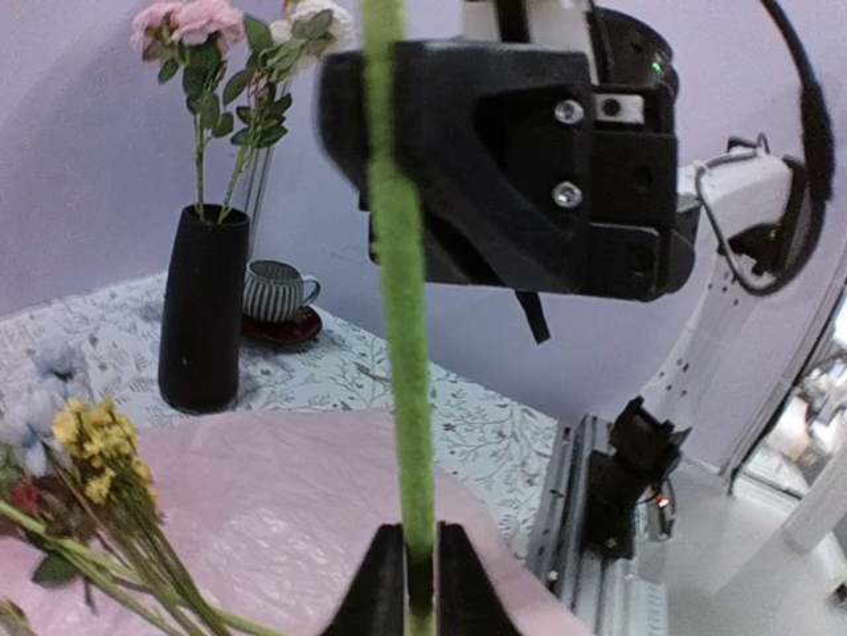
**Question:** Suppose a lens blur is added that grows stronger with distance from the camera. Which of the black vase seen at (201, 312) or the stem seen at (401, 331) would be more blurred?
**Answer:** The black vase

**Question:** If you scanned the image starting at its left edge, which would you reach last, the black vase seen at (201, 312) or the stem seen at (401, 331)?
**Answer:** The stem

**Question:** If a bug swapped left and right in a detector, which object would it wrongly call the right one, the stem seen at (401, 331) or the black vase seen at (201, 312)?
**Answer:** The black vase

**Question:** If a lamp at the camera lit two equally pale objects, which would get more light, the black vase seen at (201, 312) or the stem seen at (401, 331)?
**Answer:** The stem

